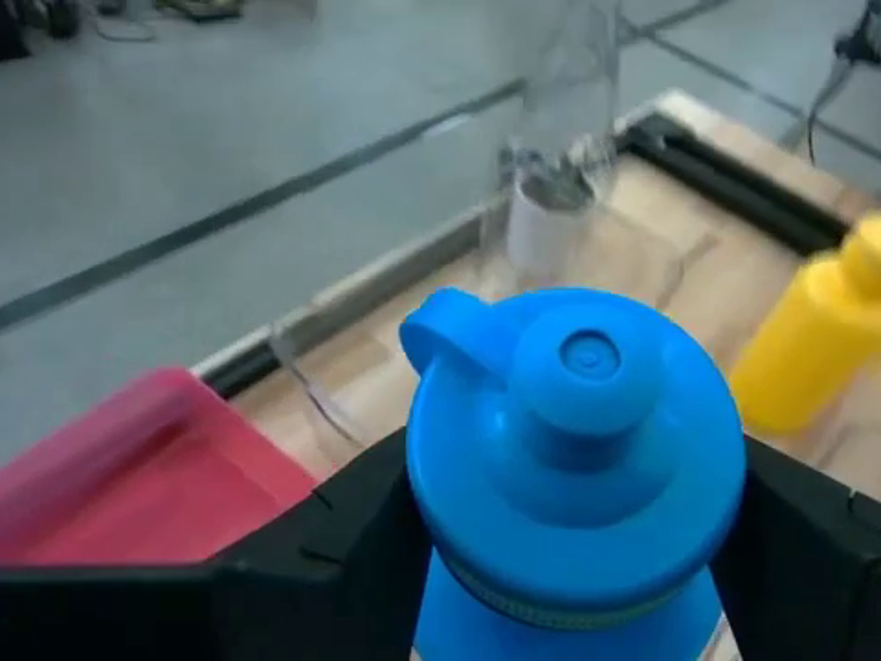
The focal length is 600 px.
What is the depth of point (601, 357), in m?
0.072
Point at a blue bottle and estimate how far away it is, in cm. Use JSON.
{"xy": [575, 447], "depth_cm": 6.7}
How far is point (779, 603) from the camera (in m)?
0.076
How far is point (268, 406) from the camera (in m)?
0.424
